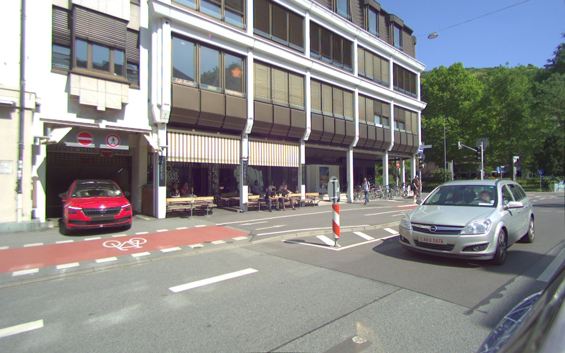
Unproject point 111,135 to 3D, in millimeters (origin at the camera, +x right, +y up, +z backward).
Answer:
(-6436, 1393, -11228)

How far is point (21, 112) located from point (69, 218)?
3552 mm

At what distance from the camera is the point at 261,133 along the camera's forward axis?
15007 millimetres

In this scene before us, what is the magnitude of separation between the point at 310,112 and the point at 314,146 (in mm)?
2046

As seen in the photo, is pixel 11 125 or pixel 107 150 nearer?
pixel 11 125

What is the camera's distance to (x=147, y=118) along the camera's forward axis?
11.7 metres

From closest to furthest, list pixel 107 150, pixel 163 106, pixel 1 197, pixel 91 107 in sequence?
pixel 1 197
pixel 91 107
pixel 163 106
pixel 107 150

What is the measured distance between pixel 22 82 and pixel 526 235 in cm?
1412

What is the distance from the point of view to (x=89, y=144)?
423 inches

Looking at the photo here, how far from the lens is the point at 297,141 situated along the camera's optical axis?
1665 centimetres

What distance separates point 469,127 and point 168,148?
85.1 metres

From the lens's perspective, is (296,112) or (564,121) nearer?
(296,112)

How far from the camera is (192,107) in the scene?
12.1m

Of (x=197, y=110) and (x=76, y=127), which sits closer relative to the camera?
(x=76, y=127)

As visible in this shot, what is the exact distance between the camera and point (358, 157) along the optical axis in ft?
82.0

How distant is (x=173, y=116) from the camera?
1178 cm

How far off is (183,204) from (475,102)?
73.4 metres

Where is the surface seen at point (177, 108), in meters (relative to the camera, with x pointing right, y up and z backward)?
(-4.07, 2.51, -11.72)

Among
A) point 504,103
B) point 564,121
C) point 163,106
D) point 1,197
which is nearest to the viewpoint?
point 1,197

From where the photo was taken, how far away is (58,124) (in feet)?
33.0

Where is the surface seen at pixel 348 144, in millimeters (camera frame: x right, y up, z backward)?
(4741, 1849, -19866)

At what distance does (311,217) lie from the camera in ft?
38.3

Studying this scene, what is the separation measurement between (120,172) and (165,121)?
22.9 feet
